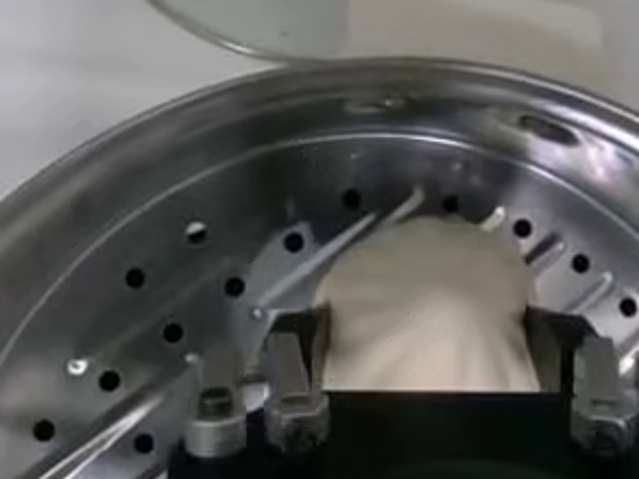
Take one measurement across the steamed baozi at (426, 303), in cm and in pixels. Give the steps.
True size: about 6.5 cm
Edges: (328, 303), (526, 303)
Size in pixels = 526 - 328 = 198 px
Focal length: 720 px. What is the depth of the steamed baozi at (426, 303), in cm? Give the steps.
Depth = focal length * true size / size in pixels = 720 * 6.5 / 198 = 23.6 cm
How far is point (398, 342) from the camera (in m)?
0.225
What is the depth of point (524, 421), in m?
0.154
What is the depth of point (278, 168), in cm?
23.5
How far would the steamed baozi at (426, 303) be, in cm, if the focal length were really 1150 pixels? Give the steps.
Depth = focal length * true size / size in pixels = 1150 * 6.5 / 198 = 37.8 cm
